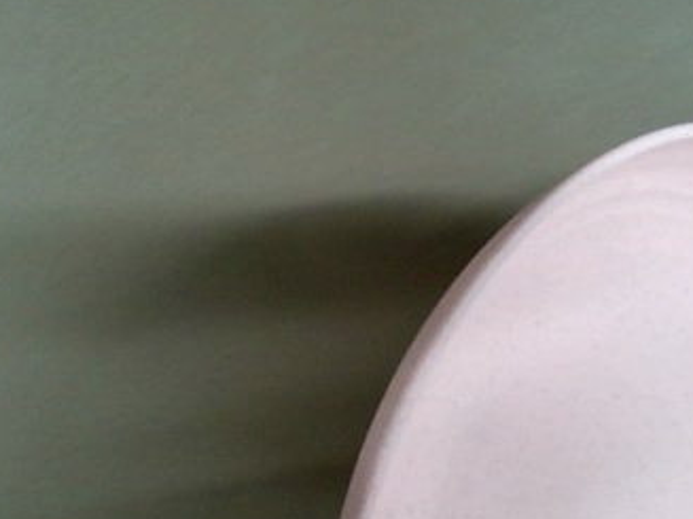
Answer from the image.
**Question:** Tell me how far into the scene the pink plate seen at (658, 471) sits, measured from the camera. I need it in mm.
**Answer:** 192 mm

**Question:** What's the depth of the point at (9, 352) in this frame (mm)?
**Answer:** 208 mm

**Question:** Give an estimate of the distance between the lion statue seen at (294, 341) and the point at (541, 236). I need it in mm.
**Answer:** I'd need a view that shows the lion statue, and this one doesn't.

